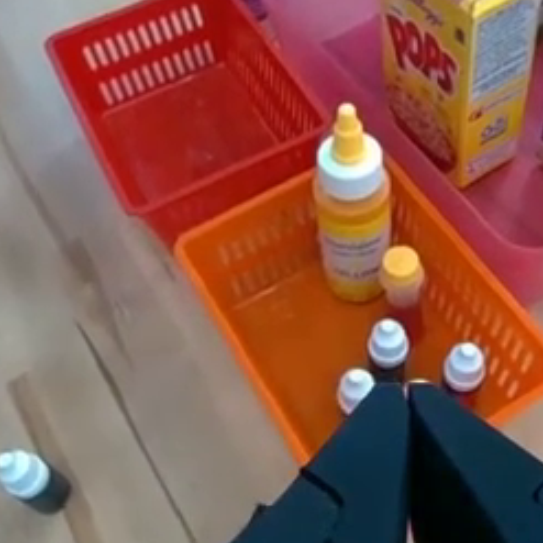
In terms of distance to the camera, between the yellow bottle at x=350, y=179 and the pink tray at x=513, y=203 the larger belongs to the pink tray.
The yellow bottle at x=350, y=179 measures 0.032 m across.
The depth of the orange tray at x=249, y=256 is 0.358 m.
